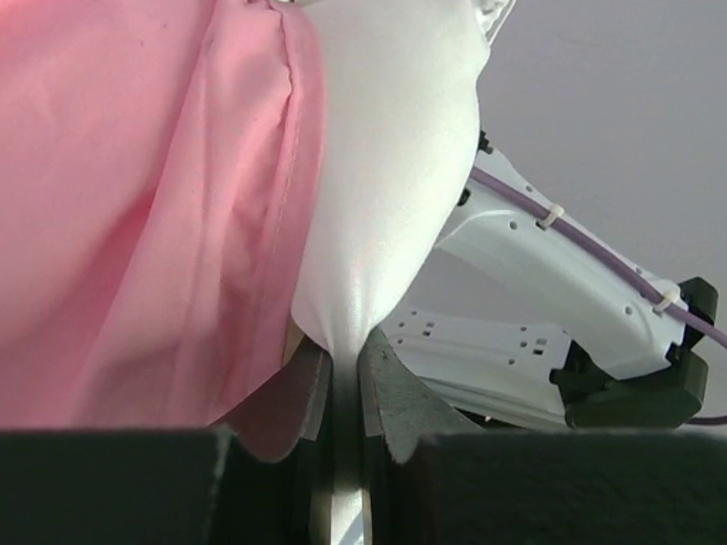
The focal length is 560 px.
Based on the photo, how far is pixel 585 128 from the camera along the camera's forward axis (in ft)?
2.331

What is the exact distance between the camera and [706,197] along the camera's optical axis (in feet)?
2.178

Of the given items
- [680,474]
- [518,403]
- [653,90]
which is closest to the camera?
[680,474]

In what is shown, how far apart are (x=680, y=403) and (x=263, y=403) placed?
0.329 meters

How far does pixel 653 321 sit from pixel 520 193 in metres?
0.113

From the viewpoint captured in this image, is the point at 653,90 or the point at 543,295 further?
the point at 653,90

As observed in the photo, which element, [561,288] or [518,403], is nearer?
[561,288]

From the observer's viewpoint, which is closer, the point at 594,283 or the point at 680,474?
the point at 680,474

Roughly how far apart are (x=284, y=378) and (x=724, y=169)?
0.706 m

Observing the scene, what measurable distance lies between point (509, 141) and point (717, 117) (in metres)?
0.243

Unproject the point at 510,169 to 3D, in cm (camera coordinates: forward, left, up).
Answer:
(35.2, -9.1, 6.4)

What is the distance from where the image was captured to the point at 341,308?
0.381 ft

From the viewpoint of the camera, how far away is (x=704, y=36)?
613 millimetres

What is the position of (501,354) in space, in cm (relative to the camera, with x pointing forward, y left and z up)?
(48.5, -11.7, -7.0)

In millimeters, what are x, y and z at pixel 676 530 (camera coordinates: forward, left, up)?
(32, -17, -14)

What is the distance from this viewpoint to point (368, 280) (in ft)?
0.389

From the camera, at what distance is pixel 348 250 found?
120mm

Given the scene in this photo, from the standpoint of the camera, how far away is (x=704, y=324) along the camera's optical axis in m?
0.358

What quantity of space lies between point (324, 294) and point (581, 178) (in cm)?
69.5

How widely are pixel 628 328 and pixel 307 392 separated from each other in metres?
0.297

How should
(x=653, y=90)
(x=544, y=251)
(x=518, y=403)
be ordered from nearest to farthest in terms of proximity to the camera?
(x=544, y=251) < (x=518, y=403) < (x=653, y=90)

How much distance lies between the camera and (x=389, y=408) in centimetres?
8.6

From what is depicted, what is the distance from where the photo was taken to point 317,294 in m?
0.118
